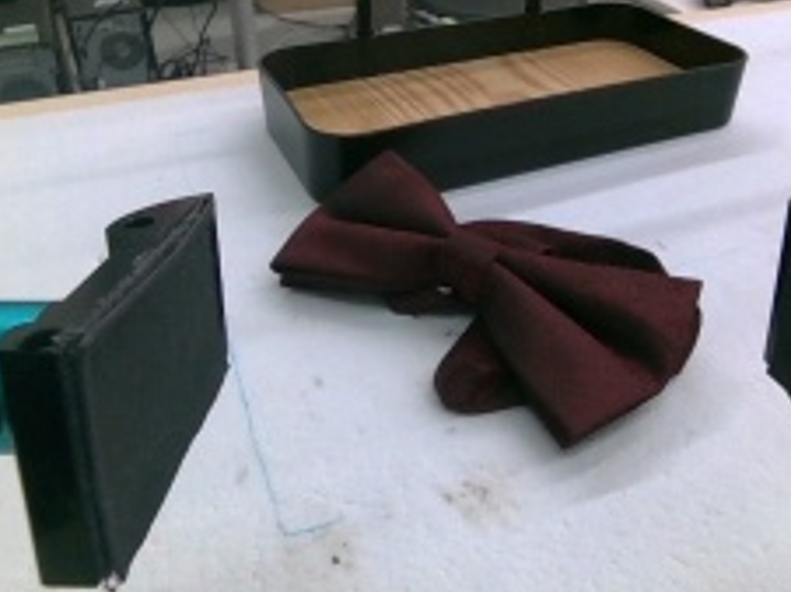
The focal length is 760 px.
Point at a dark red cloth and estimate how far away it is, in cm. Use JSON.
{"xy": [575, 341], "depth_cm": 19.2}
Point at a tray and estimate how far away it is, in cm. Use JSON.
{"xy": [470, 78], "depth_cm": 36.7}
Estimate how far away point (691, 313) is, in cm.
20.1
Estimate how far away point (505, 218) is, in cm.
27.3
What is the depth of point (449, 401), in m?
0.20
